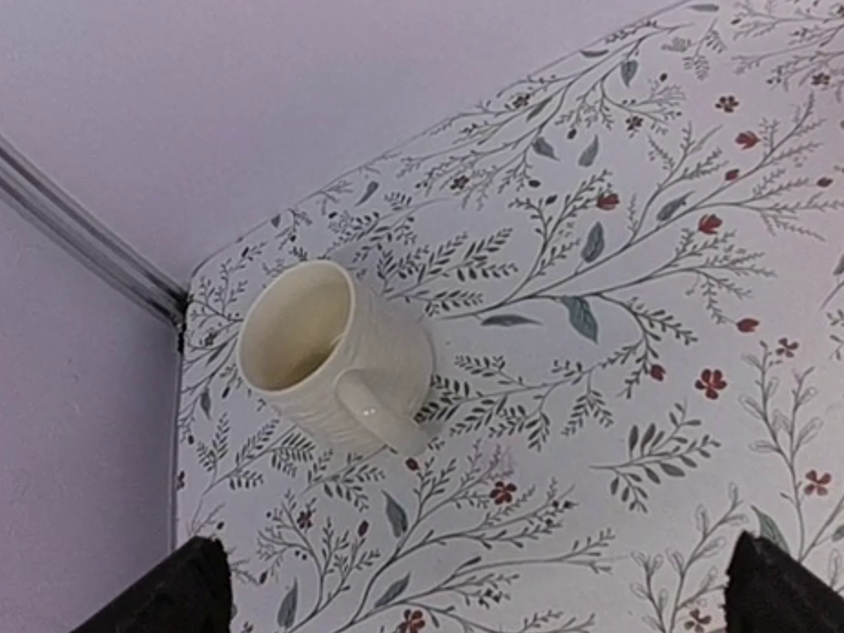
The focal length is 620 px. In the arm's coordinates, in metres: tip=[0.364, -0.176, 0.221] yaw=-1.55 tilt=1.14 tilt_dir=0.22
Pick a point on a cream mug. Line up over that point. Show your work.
Cream mug: pixel (338, 363)
Spot straight below the gripper: (658, 631)
Gap right in the picture ≈ -0.140 m
Gap up in the picture ≈ 0.139 m
Picture right, in the arm's axes = (cos(yaw), sin(yaw)) = (cos(-1.55), sin(-1.55)) = (0.021, -1.000)
Picture up, in the arm's axes = (-sin(yaw), cos(yaw)) = (1.000, 0.021)
Move = gap right × picture right + gap up × picture up = -0.140 × (0.021, -1.000) + 0.139 × (1.000, 0.021) = (0.136, 0.143) m
Goal = tip + move = (0.364, -0.176) + (0.136, 0.143) = (0.500, -0.033) m
Length of the move = √(0.136² + 0.143²) = 0.197 m
Lined up already (within 0.02 m)? 0.197 ≥ 0.02, so no
